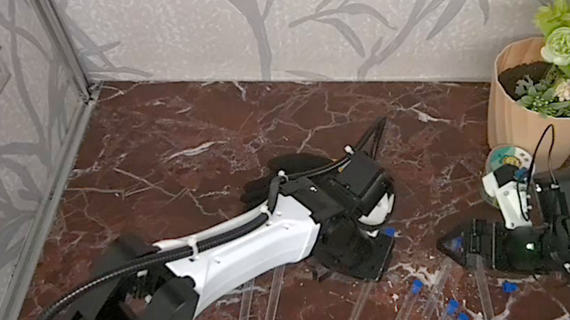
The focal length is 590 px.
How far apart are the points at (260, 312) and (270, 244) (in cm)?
38.2
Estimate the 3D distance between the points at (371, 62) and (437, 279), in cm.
49.5
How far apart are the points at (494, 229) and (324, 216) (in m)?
0.260
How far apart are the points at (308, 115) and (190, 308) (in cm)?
74.1
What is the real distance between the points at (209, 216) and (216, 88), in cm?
31.1
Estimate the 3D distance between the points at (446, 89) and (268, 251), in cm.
74.4
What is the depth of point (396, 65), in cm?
124.0
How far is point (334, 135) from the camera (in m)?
1.151
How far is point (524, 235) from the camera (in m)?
0.760
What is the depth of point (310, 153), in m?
1.121
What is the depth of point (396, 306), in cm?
92.3
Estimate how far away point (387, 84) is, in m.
1.237
